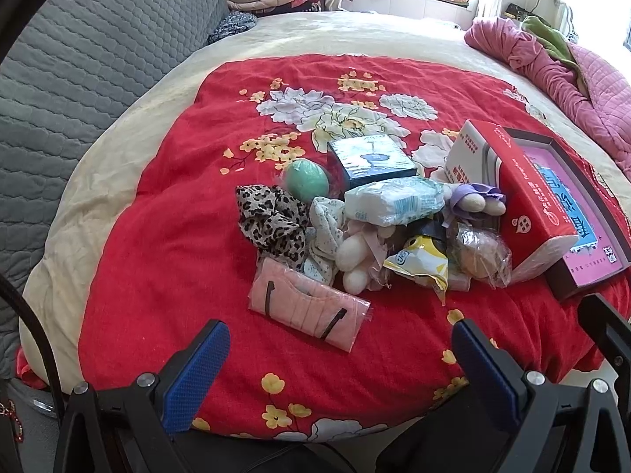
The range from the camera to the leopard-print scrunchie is 21.6 centimeters.
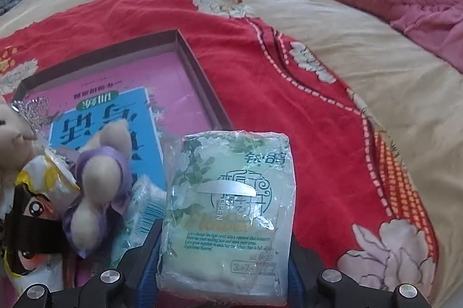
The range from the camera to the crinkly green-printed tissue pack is 10.0 centimeters.
